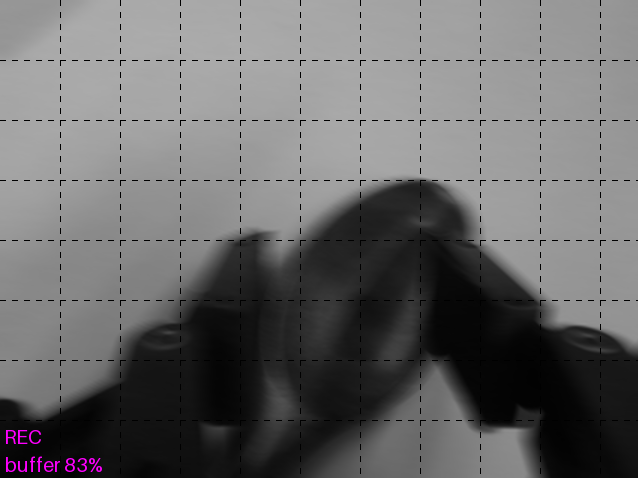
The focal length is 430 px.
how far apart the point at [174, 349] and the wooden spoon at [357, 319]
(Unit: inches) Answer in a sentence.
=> The estimated distance from the wooden spoon at [357, 319] to the point at [174, 349] is 1.7 inches.
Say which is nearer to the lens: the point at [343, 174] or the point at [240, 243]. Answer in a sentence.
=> Comparing the point at [343, 174] and the point at [240, 243], the smaller distance from the camera belongs to the point at [240, 243].
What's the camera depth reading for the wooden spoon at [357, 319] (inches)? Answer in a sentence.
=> The camera is separated from the wooden spoon at [357, 319] by 3.7 inches.
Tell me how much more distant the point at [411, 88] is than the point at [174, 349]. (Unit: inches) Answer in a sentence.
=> The depth of the point at [411, 88] exceeds that of the point at [174, 349] by 3.7 inches.
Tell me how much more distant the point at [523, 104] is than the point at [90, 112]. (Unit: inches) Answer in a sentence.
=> Measured from the camera, the point at [523, 104] sits behind the point at [90, 112] by 1.4 inches.
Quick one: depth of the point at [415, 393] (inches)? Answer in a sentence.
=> The point at [415, 393] appears at a camera distance of 4.2 inches.
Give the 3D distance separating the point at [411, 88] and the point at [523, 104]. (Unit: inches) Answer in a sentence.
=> The point at [411, 88] and the point at [523, 104] are 1.7 inches apart.
